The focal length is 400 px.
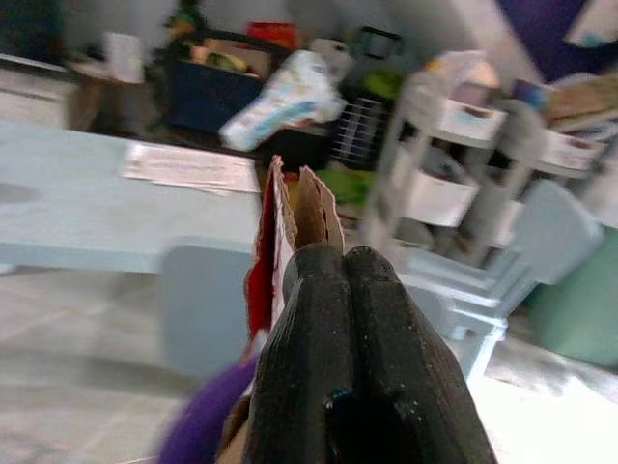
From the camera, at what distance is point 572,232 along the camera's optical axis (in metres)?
0.935

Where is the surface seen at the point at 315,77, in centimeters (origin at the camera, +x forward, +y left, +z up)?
(126.5, -1.2, 49.0)

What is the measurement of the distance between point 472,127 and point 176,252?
1041 millimetres

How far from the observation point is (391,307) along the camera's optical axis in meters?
0.067

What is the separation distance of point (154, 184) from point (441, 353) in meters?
0.919

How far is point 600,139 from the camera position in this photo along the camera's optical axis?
1.188m

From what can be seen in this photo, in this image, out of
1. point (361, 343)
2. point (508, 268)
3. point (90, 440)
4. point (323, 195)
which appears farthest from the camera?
point (508, 268)

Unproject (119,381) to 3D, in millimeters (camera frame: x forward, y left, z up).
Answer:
(949, 467, -368)

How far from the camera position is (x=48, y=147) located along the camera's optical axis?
917 millimetres

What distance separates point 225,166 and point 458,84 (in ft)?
2.410

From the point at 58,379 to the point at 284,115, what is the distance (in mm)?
948

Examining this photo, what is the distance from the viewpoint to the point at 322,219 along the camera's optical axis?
0.385ft

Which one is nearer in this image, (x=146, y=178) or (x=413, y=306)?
(x=413, y=306)

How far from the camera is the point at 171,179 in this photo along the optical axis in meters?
0.919

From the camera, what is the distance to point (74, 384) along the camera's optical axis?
3.021 ft

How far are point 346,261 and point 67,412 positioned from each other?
1037mm

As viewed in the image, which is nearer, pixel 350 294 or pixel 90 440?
pixel 350 294

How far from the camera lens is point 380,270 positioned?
8.1 cm

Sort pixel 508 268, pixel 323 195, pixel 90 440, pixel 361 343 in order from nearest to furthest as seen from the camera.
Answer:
1. pixel 361 343
2. pixel 323 195
3. pixel 90 440
4. pixel 508 268

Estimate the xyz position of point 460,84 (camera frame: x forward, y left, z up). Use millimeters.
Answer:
(1190, -452, 442)

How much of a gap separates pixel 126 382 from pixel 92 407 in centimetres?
8.6

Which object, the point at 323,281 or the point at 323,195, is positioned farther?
the point at 323,195

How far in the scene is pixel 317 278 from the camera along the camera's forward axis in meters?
0.074
